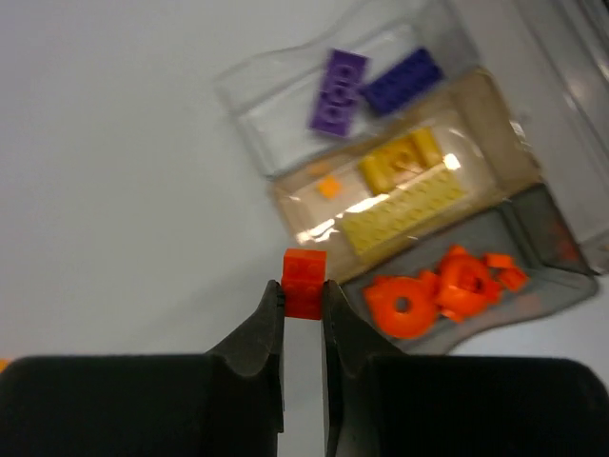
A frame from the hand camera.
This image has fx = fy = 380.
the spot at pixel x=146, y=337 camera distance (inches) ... 12.9
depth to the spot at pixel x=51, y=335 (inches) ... 13.3
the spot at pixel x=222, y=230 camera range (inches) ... 12.6
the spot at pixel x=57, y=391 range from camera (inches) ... 1.3
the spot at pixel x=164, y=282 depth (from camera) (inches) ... 12.8
